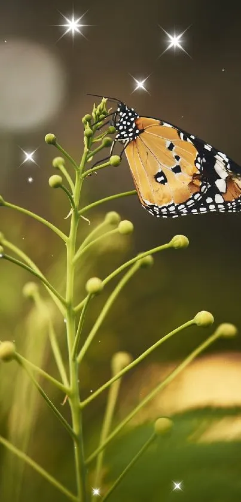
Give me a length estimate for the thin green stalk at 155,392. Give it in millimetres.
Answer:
56
